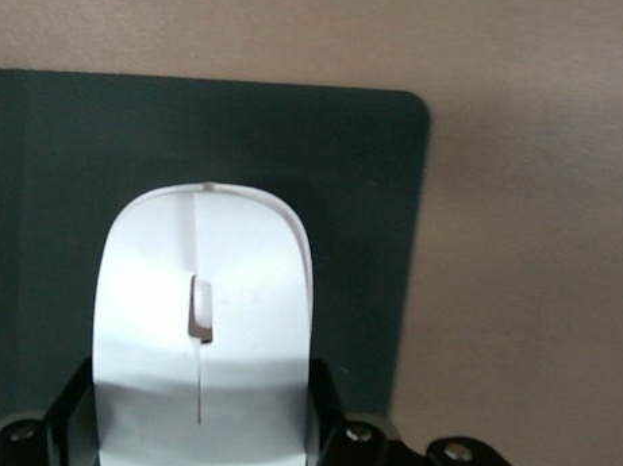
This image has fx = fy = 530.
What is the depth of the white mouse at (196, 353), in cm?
13.3
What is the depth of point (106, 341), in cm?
13.1
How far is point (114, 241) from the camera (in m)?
0.130
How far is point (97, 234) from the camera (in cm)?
19.5
